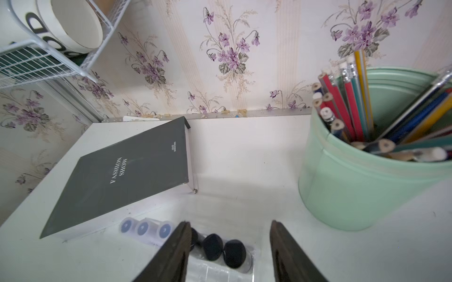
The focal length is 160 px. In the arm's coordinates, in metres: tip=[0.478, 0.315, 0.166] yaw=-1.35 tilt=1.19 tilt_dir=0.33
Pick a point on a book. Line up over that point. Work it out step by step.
Book: pixel (135, 174)
Where the gripper would land: (244, 246)
Gap right in the image: about -0.211 m
Gap up in the image: about 0.123 m
Image right, in the arm's axes = (cos(yaw), sin(yaw)) = (cos(-1.35), sin(-1.35)) = (0.219, -0.976)
Image up, in the arm's axes = (-sin(yaw), cos(yaw)) = (0.976, 0.219)
Move = gap right * image right + gap up * image up = -0.211 * (0.219, -0.976) + 0.123 * (0.976, 0.219) = (0.074, 0.233) m
New position = tip + move = (0.478, 0.315) + (0.074, 0.233) = (0.552, 0.548) m
Length of the move = sqrt(0.074^2 + 0.233^2) = 0.244 m
Lined up to begin with (within 0.02 m)? 0.244 >= 0.02, so no
